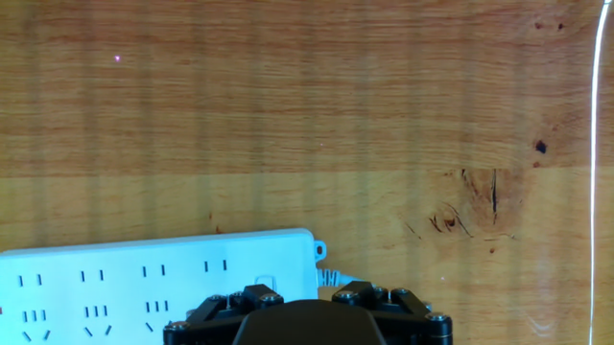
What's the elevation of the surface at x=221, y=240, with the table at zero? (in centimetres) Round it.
3

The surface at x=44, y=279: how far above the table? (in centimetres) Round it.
3

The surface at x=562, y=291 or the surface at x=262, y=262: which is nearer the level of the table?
surface at x=562, y=291

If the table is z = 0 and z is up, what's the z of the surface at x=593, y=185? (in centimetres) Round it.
0

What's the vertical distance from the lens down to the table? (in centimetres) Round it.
33

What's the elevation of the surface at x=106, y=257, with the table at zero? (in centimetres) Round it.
3

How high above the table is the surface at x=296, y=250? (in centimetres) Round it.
3

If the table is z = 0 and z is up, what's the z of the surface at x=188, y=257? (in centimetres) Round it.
3

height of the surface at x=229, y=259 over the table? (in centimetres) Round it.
3

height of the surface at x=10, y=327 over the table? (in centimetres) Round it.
3

